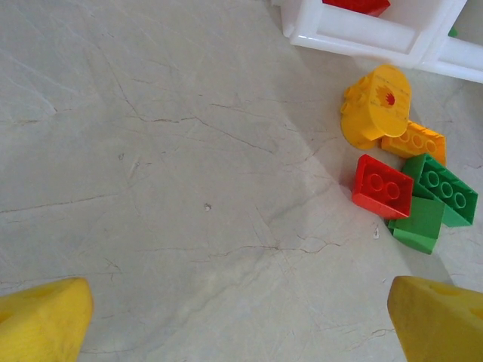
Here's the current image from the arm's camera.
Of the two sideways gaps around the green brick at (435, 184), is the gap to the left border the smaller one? no
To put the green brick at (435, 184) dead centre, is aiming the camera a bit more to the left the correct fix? no
